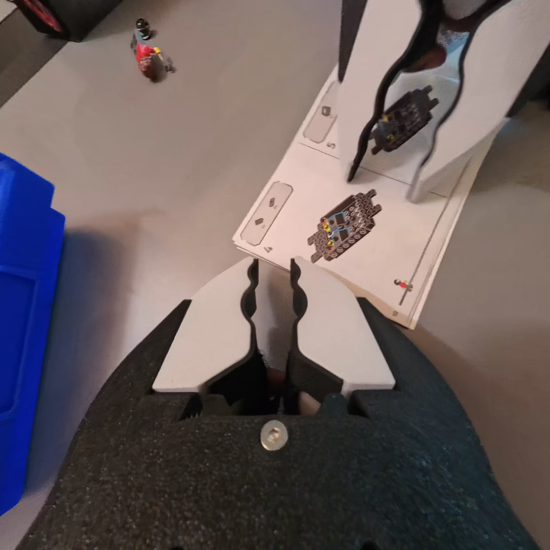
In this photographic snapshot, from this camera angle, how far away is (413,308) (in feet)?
0.463

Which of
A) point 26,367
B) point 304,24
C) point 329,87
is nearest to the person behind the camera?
point 26,367

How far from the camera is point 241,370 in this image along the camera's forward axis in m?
0.069

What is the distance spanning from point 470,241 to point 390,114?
4.43 inches

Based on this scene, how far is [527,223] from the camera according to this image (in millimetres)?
145

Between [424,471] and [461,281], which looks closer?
[424,471]

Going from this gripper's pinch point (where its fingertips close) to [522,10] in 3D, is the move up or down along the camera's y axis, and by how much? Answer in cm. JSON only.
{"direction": "up", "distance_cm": 9.1}

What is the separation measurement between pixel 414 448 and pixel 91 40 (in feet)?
1.417

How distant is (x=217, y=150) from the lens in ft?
0.635

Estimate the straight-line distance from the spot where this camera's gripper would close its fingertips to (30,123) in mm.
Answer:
299

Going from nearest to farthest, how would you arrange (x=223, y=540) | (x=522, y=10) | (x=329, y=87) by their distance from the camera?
(x=223, y=540)
(x=522, y=10)
(x=329, y=87)

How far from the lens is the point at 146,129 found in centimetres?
21.1

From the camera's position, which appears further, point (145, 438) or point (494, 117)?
point (494, 117)

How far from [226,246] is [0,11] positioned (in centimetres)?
47.1

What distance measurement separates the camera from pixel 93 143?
0.215 meters

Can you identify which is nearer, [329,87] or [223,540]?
[223,540]

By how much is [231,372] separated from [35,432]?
0.181 meters

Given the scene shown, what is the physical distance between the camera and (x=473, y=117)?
11.0 centimetres

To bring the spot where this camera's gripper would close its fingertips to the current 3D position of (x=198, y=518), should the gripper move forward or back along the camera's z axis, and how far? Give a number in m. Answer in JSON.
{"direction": "back", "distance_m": 0.105}

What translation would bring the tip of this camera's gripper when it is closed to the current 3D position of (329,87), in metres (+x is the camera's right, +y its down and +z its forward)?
(0.046, -0.150, 0.050)

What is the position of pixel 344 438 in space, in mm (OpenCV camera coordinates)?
(15, 35, 49)

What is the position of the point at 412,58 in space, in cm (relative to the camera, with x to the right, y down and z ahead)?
(6.9, -10.9, 11.6)

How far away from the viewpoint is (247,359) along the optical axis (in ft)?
0.232

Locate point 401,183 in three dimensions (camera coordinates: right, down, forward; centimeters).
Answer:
(8.9, -6.4, 16.2)

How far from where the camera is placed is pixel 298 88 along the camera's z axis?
19.9 cm

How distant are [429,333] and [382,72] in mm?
143

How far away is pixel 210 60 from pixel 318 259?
0.747 feet
